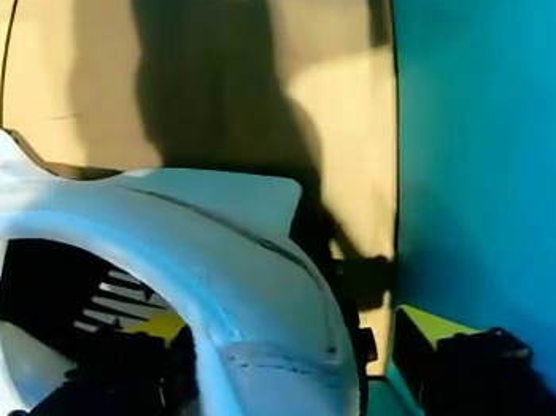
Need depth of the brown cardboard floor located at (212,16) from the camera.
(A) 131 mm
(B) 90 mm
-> A
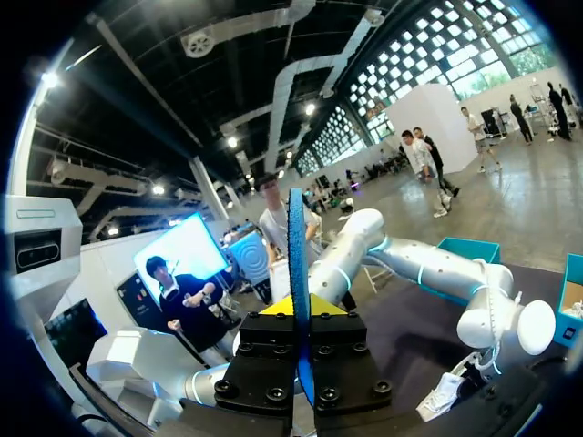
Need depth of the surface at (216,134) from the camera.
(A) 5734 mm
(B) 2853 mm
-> A
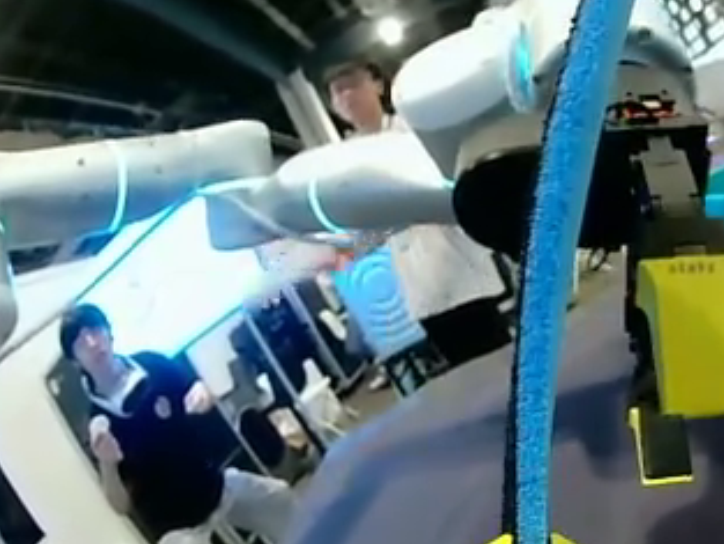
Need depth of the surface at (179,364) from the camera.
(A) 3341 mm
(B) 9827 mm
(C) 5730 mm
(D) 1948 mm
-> D
